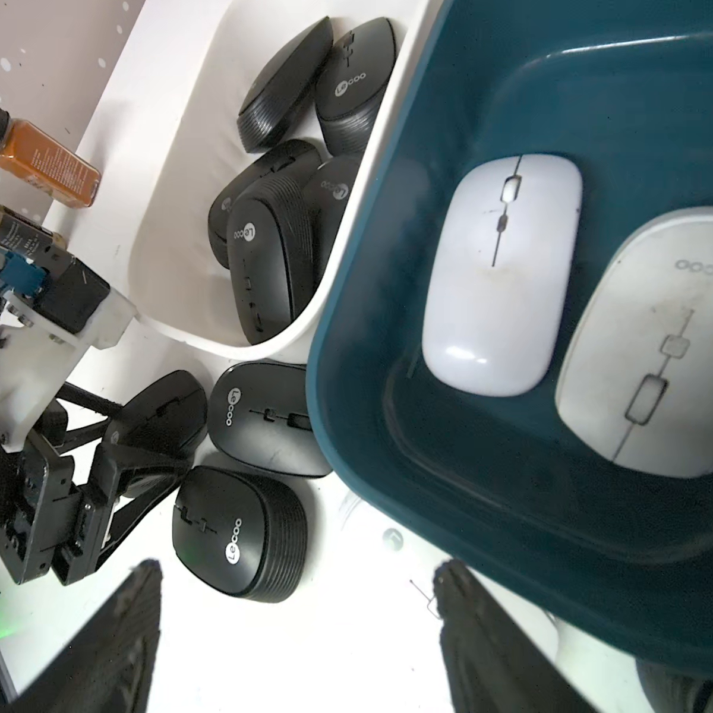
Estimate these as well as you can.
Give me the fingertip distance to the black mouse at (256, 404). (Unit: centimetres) roughly 13.6 centimetres
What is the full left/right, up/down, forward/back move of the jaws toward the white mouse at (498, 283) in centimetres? right by 8.7 centimetres, up by 3.4 centimetres, forward by 10.9 centimetres
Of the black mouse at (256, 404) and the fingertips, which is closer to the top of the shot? the black mouse at (256, 404)
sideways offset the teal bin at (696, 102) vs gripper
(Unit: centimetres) right by 17.4 centimetres
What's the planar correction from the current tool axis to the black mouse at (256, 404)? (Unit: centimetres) left by 2.5 centimetres, down by 3.8 centimetres
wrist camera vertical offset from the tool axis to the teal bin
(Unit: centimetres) up by 10.1 centimetres
